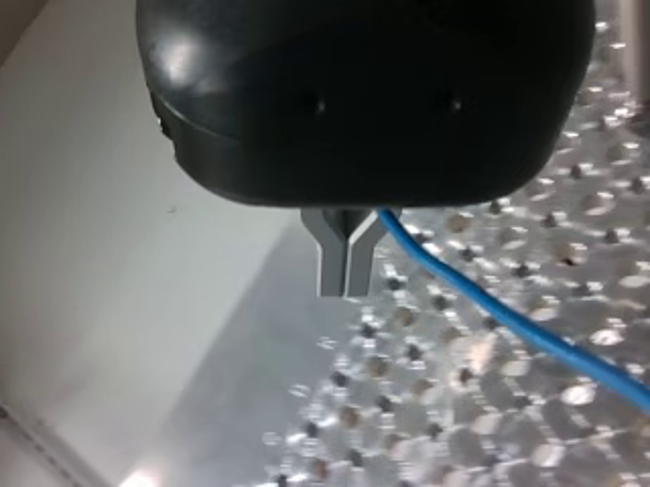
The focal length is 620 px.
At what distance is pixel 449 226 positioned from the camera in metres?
0.230

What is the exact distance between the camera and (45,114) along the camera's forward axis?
1.788m

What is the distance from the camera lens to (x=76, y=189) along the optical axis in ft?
5.054

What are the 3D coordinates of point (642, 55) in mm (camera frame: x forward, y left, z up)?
(193, -95, 56)

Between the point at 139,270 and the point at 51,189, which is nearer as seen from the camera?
the point at 139,270

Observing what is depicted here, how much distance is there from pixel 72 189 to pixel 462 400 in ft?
5.014

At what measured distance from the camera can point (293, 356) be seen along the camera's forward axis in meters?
0.233

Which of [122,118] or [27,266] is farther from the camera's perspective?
[122,118]

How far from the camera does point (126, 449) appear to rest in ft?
3.570

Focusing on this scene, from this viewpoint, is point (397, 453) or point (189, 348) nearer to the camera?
point (397, 453)

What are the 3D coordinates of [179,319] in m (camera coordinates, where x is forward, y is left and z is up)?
(1.179, 0.281, -0.148)

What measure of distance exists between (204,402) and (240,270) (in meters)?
0.932

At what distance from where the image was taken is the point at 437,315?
21.5cm

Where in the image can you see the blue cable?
(571, 360)

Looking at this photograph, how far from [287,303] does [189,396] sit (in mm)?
55

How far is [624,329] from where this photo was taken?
18.8cm

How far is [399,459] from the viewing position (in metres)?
0.197

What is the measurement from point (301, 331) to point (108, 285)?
3.853 feet
